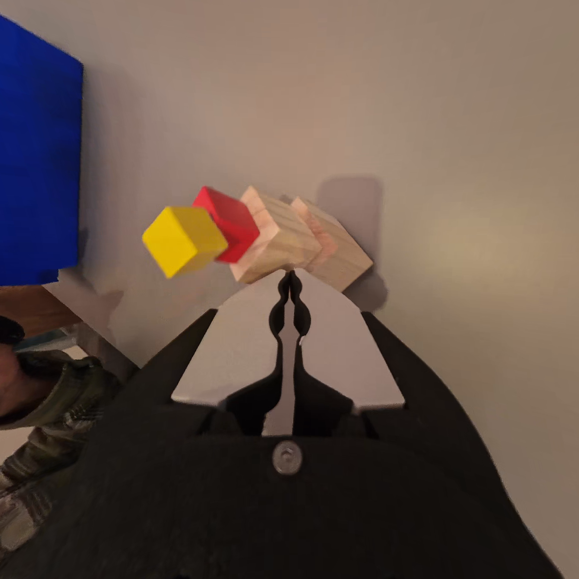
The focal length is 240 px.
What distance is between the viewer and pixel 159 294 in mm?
314

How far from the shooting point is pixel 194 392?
0.214 feet

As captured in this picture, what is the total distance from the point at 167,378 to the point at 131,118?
12.78 inches

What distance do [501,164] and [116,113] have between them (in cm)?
37.0

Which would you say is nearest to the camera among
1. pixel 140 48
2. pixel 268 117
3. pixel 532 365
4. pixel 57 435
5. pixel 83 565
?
pixel 83 565

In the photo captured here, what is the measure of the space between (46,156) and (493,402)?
512mm

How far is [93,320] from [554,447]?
0.557m

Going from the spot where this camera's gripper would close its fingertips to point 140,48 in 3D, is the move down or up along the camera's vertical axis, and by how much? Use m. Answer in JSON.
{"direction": "up", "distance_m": 0.231}

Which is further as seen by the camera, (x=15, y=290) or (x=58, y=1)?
(x=15, y=290)

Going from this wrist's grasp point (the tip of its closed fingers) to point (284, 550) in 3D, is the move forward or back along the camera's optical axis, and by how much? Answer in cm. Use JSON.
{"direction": "back", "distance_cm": 10.5}

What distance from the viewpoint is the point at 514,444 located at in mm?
180

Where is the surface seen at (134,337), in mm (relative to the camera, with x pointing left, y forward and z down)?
(230, 360, 71)

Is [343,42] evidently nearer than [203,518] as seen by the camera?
No

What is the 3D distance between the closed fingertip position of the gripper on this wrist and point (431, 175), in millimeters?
121

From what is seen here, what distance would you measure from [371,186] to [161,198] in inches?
9.00

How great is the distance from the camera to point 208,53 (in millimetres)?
214

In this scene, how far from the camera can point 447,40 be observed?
14.7cm

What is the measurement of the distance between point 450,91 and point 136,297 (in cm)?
38.6

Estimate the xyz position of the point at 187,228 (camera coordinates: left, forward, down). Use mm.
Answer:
(40, 96, -24)

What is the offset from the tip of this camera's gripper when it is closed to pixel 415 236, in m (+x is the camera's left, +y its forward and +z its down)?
(-0.092, 0.034, -0.030)

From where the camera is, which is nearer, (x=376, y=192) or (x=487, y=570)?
(x=487, y=570)

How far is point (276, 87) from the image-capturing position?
7.71 inches

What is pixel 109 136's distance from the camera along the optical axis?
0.288m

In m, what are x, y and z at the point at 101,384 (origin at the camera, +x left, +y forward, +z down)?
(0.294, 0.381, 0.148)

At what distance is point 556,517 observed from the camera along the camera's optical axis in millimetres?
178

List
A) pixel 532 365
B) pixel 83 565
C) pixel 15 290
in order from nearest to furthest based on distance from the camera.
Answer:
pixel 83 565 → pixel 532 365 → pixel 15 290

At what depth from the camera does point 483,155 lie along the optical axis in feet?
0.499
